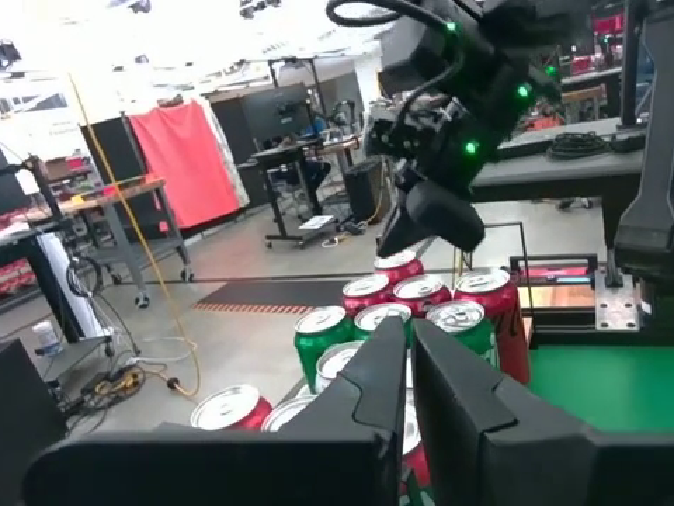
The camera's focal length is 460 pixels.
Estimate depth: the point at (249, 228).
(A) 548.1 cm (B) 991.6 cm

(A)

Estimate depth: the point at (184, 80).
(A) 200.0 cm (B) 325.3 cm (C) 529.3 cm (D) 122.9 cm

(C)

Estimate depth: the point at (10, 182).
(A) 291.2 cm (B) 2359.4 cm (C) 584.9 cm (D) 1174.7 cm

(A)

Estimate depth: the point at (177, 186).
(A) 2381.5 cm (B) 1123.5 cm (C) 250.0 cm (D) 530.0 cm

(D)

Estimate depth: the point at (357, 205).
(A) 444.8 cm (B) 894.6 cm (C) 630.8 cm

(A)

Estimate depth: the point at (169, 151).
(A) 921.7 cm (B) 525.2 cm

(B)

